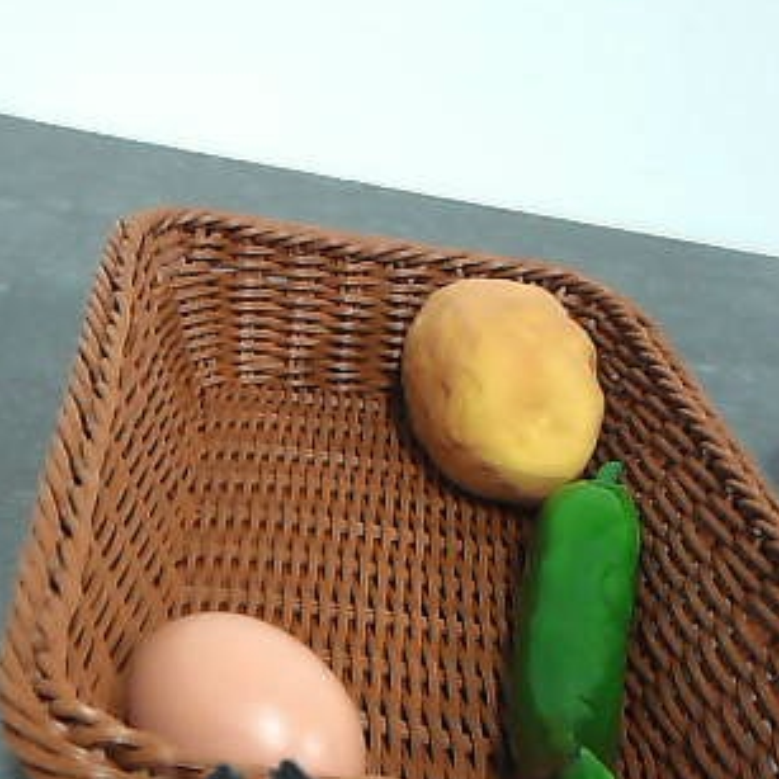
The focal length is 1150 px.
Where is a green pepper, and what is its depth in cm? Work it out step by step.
Pixel: (574, 630)
Edge pixels: (517, 625), (630, 636)
Span in the image = √((630 − 517)² + (636 − 625)²) = 114 px
Physical span ≈ 2.9 cm
Distance = focal length × physical span ÷ span in the image = 1150 × 2.9 ÷ 114 = 29.3 cm
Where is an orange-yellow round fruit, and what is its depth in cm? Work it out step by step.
Pixel: (506, 384)
Edge pixels: (404, 393), (602, 393)
Span in the image = 602 − 404 = 198 px
Physical span ≈ 6.6 cm
Distance = focal length × physical span ÷ span in the image = 1150 × 6.6 ÷ 198 = 38.3 cm
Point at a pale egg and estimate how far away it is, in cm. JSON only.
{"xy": [244, 696], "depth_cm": 23.8}
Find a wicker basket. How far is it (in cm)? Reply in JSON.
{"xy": [191, 397], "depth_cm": 41.2}
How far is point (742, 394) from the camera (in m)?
0.539
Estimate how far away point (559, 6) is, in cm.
64.9
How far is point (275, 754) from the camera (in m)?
0.231
